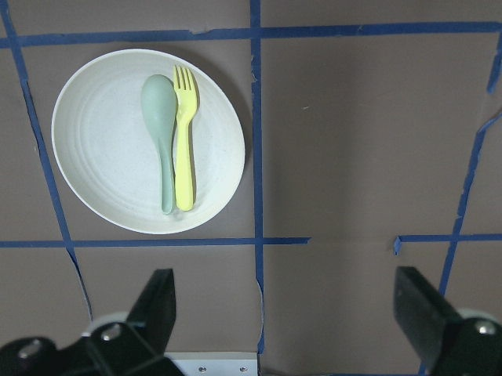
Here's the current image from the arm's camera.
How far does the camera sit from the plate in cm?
~39.9 cm
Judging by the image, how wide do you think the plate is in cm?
~19.7 cm
